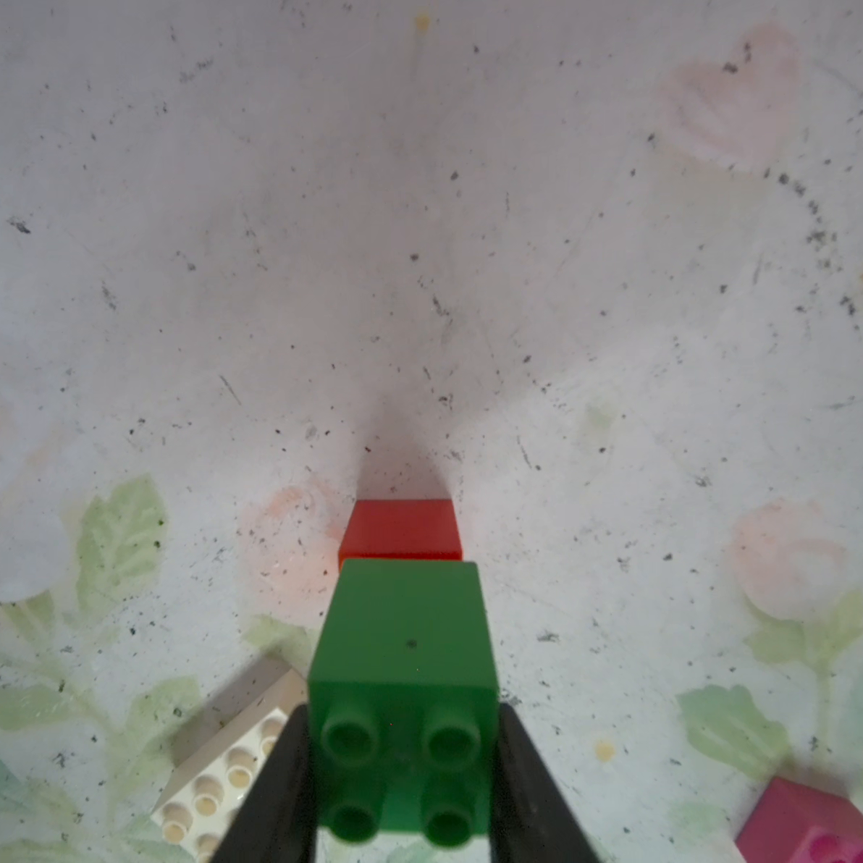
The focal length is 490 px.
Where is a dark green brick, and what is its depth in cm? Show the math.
Location: (405, 686)
Opposite edges: (310, 699), (497, 705)
Size in the image = √((497 − 310)² + (705 − 699)²) = 187 px
Actual size ≈ 3.1 cm
Distance from the camera = focal length × actual size ÷ size in the image = 490 × 3.1 ÷ 187 = 8.1 cm
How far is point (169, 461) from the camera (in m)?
0.159
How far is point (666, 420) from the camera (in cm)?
15.1
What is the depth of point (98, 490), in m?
0.162
